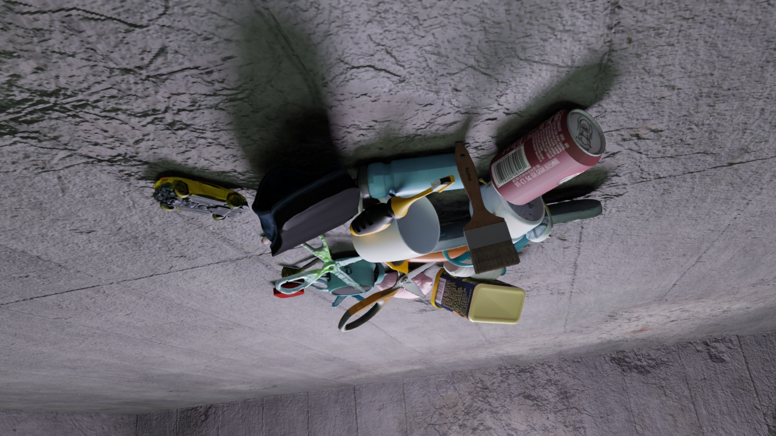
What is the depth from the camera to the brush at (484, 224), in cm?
56.9
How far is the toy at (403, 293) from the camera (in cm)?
100.5
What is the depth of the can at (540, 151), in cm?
57.8
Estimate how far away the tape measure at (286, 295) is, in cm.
102.7
